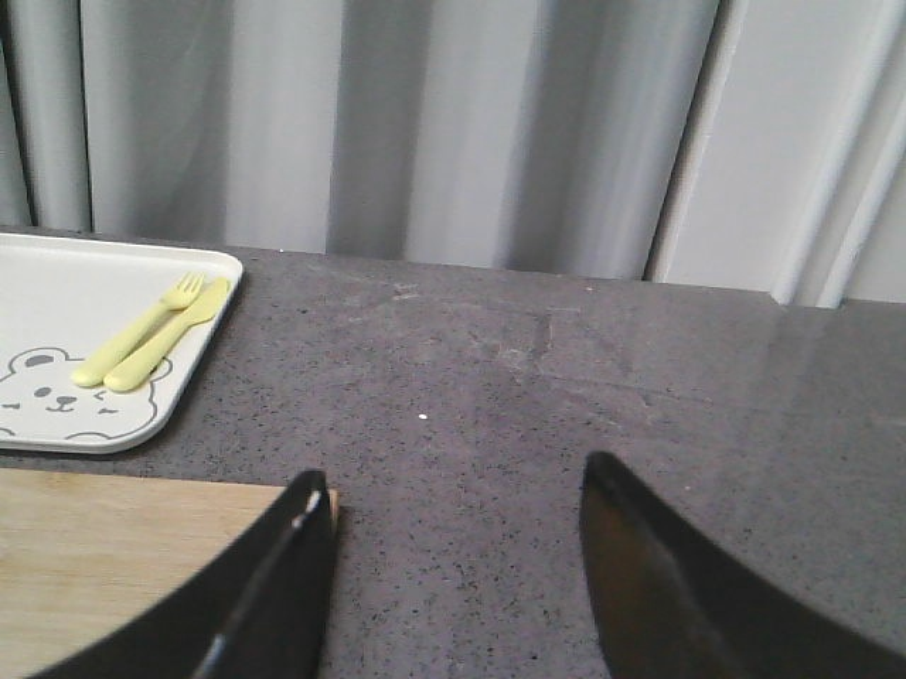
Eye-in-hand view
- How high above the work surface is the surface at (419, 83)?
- about 16.2 cm
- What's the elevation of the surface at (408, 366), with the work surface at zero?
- about 0.0 cm
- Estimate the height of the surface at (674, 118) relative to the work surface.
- about 15.7 cm
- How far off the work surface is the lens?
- about 29.4 cm
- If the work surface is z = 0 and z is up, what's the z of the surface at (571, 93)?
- about 16.7 cm
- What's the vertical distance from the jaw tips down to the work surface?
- about 20.8 cm
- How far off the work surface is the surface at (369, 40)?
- about 19.3 cm
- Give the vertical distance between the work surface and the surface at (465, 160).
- about 9.7 cm
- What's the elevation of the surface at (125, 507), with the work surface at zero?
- about 1.8 cm
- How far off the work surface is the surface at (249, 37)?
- about 18.2 cm
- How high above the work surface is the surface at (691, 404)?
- about 0.0 cm
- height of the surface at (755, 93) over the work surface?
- about 18.8 cm
